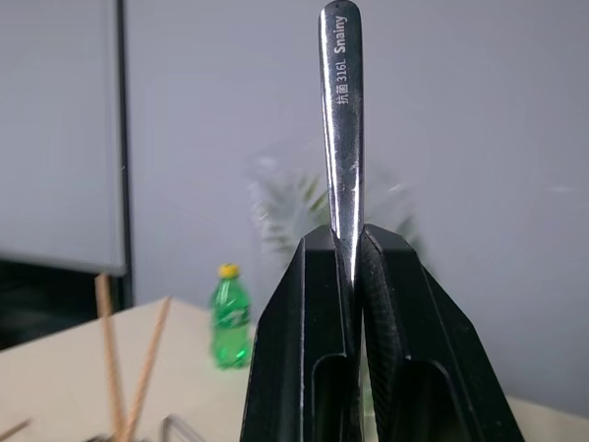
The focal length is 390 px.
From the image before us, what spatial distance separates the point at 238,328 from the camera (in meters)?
0.599

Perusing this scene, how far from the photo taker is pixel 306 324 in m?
0.063

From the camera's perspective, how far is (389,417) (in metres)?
0.064

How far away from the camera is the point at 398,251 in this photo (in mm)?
76

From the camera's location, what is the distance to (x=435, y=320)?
0.064 m

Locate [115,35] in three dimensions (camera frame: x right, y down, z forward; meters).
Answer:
(-0.456, -0.472, 0.961)

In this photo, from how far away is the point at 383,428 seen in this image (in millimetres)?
66

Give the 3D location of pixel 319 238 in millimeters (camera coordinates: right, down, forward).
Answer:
(5, 4, 84)

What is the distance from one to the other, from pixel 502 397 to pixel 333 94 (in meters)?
0.078

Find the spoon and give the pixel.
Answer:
(339, 116)

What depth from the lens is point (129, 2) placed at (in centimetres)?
92.9

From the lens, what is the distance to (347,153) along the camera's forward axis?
0.101 m

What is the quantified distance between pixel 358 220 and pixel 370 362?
0.120ft
